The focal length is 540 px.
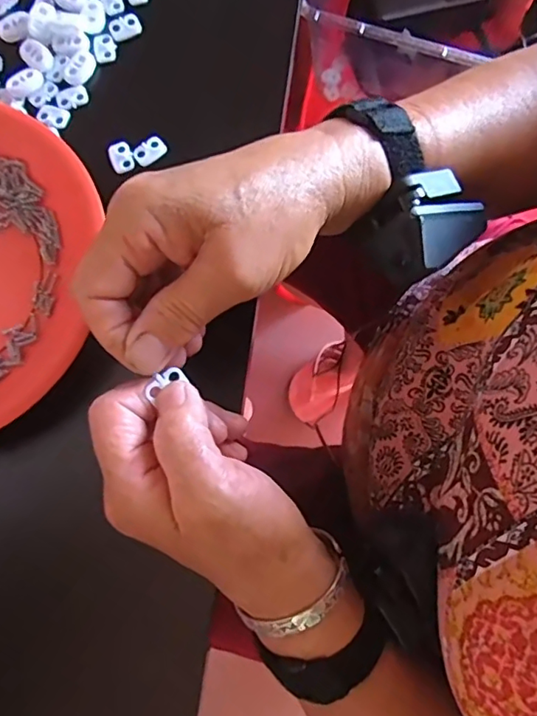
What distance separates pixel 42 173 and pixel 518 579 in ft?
1.005

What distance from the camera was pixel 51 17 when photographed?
0.328 m

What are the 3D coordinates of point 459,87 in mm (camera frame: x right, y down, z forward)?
(97, -137, 272)

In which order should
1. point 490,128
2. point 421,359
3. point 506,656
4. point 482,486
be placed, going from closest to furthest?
point 506,656 → point 482,486 → point 490,128 → point 421,359

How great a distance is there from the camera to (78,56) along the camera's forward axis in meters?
0.326

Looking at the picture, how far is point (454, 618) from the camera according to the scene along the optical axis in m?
0.224

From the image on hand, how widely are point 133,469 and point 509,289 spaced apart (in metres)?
0.182

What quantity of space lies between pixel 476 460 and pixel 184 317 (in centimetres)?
14.2

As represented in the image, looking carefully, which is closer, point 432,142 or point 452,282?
point 432,142

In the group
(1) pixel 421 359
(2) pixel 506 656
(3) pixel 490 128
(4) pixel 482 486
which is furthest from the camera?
(1) pixel 421 359

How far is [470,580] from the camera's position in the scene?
0.721 ft

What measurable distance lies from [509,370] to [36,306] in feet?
0.807

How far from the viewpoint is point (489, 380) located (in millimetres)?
239

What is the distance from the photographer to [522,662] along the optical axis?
7.59 inches

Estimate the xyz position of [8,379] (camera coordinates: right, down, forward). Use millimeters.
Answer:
(-139, 12, 287)

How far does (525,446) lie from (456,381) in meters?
0.069

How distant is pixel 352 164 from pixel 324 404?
2.616 feet

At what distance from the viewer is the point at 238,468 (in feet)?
0.687

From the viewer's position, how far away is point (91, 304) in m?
0.217

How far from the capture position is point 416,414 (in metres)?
0.300

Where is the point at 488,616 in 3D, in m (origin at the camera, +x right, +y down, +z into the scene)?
(0.085, 0.100, 0.207)

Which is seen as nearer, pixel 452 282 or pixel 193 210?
pixel 193 210

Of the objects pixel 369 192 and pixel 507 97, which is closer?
pixel 369 192
